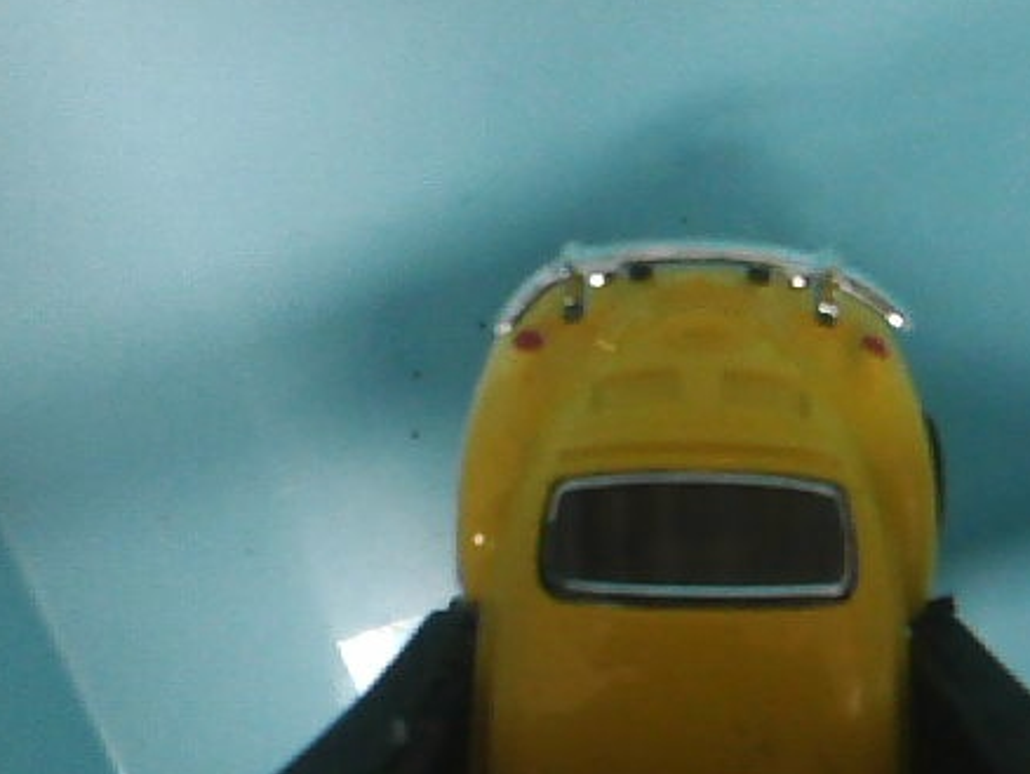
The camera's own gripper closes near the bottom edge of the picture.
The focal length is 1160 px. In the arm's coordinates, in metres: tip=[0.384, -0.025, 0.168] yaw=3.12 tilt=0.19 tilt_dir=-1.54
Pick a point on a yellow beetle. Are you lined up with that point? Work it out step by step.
Yellow beetle: pixel (699, 523)
Where the gripper would land: (684, 758)
Gap right in the picture ≈ 0.000 m
Gap up in the picture ≈ 0.028 m
Picture right, in the arm's axes = (cos(yaw), sin(yaw)) = (cos(3.12), sin(3.12)) = (-1.000, 0.022)
Picture up, in the arm's axes = (-sin(yaw), cos(yaw)) = (-0.022, -1.000)
Move = gap right × picture right + gap up × picture up = 0.000 × (-1.000, 0.022) + 0.028 × (-0.022, -1.000) = (-0.001, -0.028) m
Target = tip + move = (0.384, -0.025) + (-0.001, -0.028) = (0.383, -0.053) m
Distance to move = √((-0.001)² + (-0.028)²) = 0.028 m
Lined up (within 0.02 m)? 0.028 ≥ 0.02, so no
